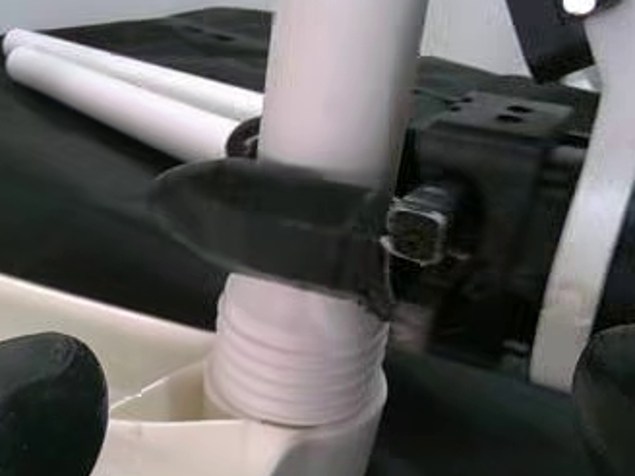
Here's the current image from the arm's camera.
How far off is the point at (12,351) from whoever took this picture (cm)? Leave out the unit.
8.5
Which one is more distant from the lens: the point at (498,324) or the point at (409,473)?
point at (409,473)
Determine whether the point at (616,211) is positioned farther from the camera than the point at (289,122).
No
